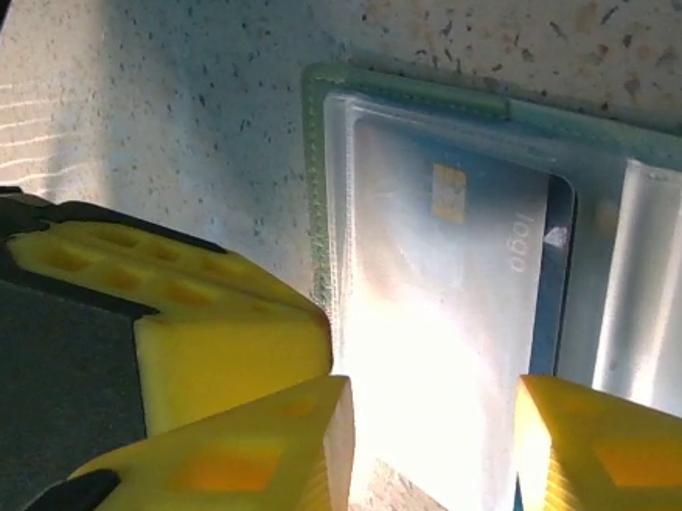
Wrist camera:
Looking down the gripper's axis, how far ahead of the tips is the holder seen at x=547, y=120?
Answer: Estimated 1.3 inches.
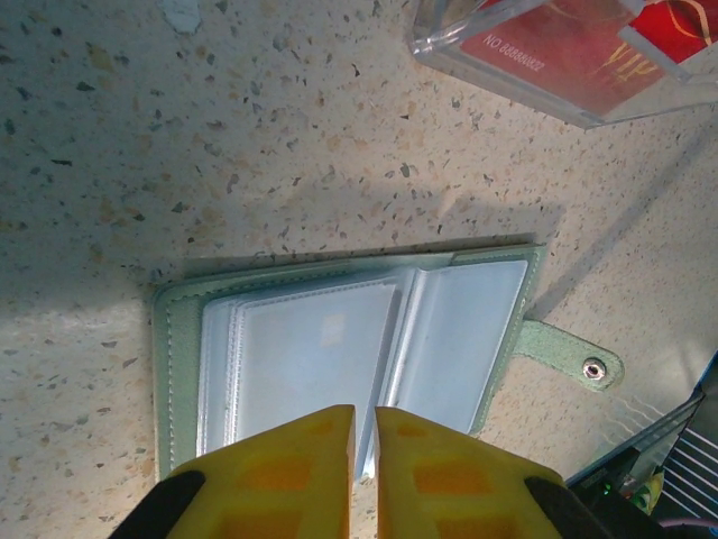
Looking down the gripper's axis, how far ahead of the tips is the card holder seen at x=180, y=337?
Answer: Estimated 0.8 inches.
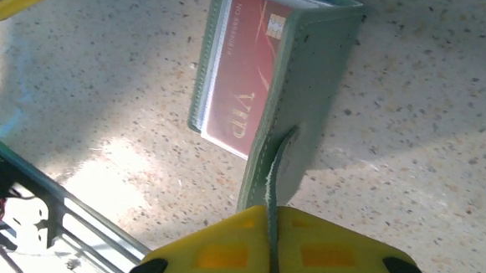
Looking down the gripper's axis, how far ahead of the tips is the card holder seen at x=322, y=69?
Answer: Estimated 2.3 inches.
